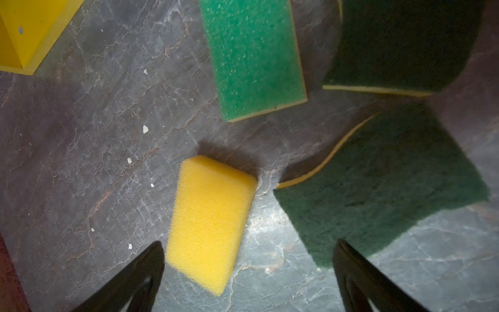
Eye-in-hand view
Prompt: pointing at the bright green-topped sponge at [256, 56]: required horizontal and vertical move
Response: Move the gripper 10 millimeters right and 88 millimeters up.

